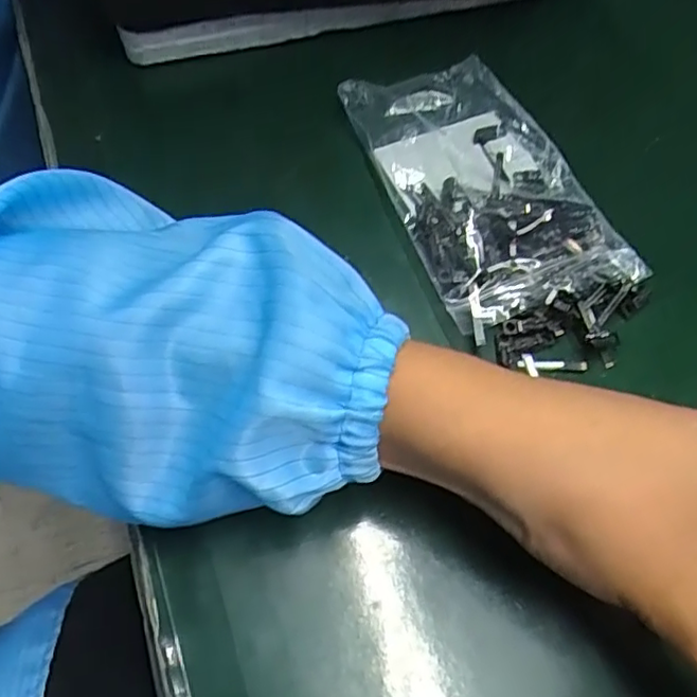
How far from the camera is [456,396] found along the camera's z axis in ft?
0.628

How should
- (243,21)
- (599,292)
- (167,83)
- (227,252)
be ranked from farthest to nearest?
(167,83) → (243,21) → (599,292) → (227,252)

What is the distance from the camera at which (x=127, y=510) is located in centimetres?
21.6

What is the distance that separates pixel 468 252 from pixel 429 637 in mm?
151

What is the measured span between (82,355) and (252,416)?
0.187ft

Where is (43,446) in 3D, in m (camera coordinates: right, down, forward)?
(-0.098, 0.032, 0.212)

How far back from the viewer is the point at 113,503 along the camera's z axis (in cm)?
21.9

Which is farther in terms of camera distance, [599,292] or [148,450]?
[599,292]

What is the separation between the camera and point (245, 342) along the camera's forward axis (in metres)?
0.199

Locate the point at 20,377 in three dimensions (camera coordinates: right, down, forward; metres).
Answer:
(-0.100, 0.009, 0.200)

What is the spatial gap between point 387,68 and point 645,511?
33.2cm

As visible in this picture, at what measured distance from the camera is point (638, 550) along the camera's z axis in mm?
173

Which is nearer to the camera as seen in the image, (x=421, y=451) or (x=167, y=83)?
(x=421, y=451)

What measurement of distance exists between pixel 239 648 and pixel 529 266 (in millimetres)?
186

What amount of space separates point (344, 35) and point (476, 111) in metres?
0.096

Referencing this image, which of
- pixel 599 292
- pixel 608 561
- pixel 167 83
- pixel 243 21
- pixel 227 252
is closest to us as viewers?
pixel 608 561

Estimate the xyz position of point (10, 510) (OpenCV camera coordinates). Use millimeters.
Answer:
(-477, 228, 925)

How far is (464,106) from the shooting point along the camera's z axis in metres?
0.334

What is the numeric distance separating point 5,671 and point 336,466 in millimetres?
289

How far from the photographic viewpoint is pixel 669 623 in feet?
0.581

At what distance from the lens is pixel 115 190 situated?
0.264 metres

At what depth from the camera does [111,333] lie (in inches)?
7.65

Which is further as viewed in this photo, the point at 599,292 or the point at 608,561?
the point at 599,292
